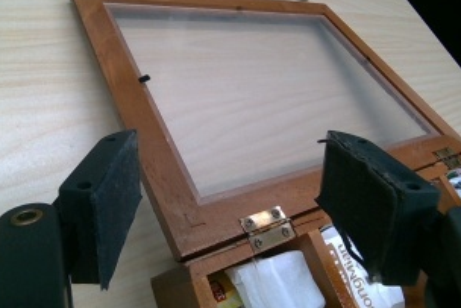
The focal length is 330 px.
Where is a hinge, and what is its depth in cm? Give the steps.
Position in the image: (267, 228)
Opposite edges: (261, 210), (274, 244)
Size in the image = sqrt((274 - 261)^2 + (244 - 210)^2) = 36 px
Actual size: about 1.6 cm
Distance = focal length * actual size / size in the image = 330 * 1.6 / 36 = 14.7 cm
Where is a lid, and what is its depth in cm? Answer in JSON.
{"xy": [241, 73], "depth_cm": 26.3}
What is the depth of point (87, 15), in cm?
20.1
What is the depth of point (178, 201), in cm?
14.0
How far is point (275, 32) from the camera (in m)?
0.31
